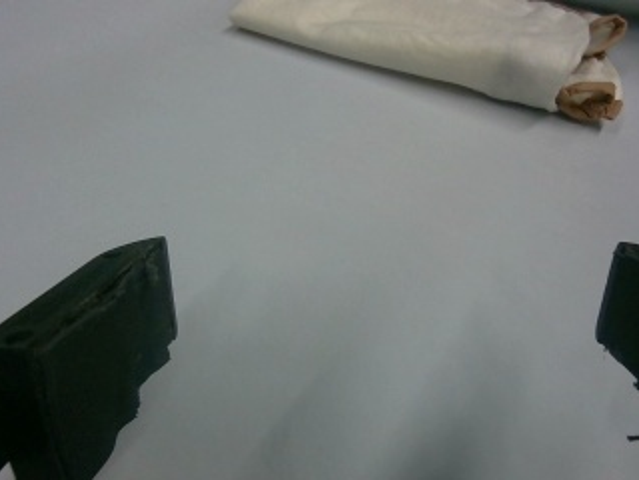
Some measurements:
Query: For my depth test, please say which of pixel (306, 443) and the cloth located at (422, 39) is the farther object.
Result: I'd go with the cloth located at (422, 39).
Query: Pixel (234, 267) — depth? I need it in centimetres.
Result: Roughly 16.3 cm.
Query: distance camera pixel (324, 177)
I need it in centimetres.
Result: The camera is 19.6 cm from pixel (324, 177).
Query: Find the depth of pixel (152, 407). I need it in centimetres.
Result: 13.0 cm from the camera.
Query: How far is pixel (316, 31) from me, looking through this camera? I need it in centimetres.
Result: The depth is 27.1 cm.
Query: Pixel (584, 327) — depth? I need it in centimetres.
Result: 14.6 cm, roughly.
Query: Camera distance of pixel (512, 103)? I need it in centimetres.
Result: 23.9 cm or so.
